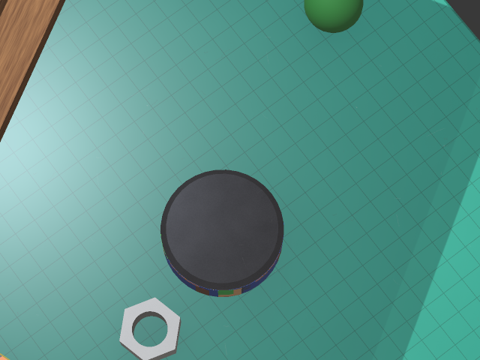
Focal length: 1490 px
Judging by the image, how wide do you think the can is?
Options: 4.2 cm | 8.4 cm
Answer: 8.4 cm
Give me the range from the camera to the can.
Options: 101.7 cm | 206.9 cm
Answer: 101.7 cm
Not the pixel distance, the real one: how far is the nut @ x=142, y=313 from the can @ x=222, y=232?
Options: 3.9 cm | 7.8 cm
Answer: 7.8 cm
